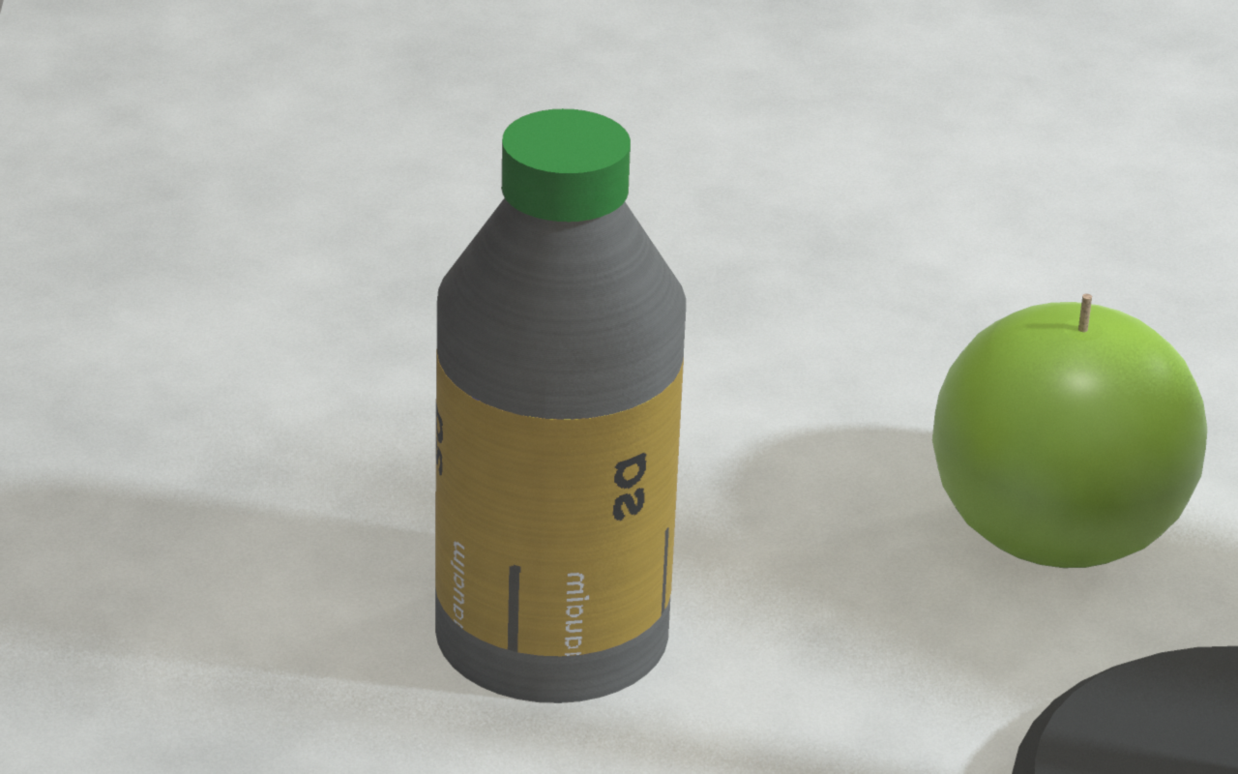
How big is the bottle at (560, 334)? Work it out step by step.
Physical size ≈ 15.1 cm
Edge pixels: (553, 703), (565, 109)
Apparent size = √((565 − 553)² + (703 − 109)²) = 594 px
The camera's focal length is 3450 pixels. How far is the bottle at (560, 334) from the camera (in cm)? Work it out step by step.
Depth = focal length × physical size / apparent size = 3450 × 15.1 / 594 = 87.7 cm
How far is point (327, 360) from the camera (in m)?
0.983
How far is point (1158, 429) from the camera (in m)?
0.877
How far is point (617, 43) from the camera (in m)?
1.145
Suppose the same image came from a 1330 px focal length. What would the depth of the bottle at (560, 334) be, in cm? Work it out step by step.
Depth = focal length × physical size / apparent size = 1330 × 15.1 / 594 = 33.8 cm
